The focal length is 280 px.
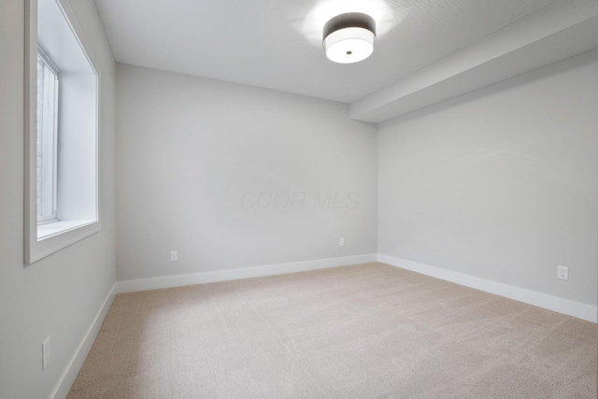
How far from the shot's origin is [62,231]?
144 centimetres

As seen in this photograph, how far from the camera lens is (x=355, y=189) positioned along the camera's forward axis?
176 inches

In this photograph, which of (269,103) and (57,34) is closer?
(57,34)

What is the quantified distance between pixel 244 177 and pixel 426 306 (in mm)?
2545

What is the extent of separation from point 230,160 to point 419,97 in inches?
98.5

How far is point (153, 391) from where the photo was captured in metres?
1.49

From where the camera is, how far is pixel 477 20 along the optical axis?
228 cm

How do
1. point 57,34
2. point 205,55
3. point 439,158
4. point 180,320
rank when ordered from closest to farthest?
point 57,34 < point 180,320 < point 205,55 < point 439,158

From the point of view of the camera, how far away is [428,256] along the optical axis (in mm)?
3803

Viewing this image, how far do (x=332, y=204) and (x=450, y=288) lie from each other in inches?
74.9

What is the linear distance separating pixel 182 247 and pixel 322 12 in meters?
2.82

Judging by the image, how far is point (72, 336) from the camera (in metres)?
1.58

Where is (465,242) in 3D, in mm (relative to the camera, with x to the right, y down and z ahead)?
(2036, 525, 3363)

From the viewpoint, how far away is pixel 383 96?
3.70 meters

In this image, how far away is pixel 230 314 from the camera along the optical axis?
98.4 inches

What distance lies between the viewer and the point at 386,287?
3.25m

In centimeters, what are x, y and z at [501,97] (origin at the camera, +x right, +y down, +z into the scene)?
(218, -110, 297)

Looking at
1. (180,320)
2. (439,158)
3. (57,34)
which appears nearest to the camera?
(57,34)

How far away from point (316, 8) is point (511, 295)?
3351 mm

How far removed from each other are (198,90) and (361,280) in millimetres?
3119

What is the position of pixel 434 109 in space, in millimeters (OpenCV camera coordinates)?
(1825, -1204, 3697)

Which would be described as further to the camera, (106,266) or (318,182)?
(318,182)

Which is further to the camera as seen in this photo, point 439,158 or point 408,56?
point 439,158
